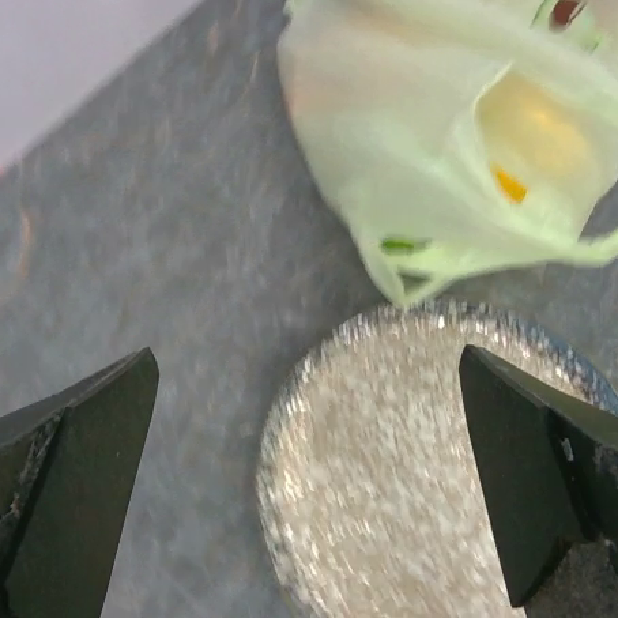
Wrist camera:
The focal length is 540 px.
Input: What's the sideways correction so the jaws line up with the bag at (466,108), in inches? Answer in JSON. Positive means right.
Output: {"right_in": 3.2}
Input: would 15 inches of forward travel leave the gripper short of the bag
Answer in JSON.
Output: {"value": false}
